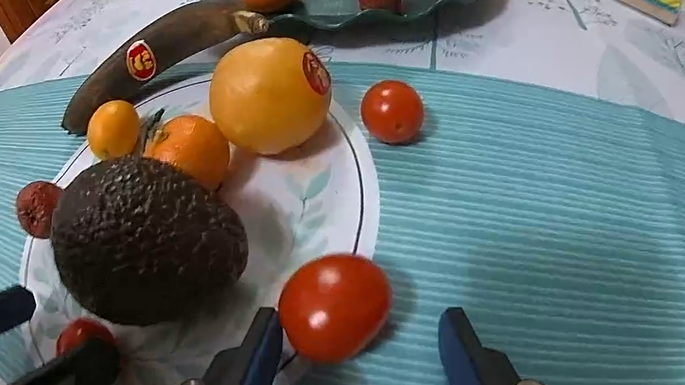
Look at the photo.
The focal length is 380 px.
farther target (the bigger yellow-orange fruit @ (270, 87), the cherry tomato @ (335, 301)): the bigger yellow-orange fruit
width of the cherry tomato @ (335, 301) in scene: 3.5cm
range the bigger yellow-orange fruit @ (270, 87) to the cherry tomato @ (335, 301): 8.7cm
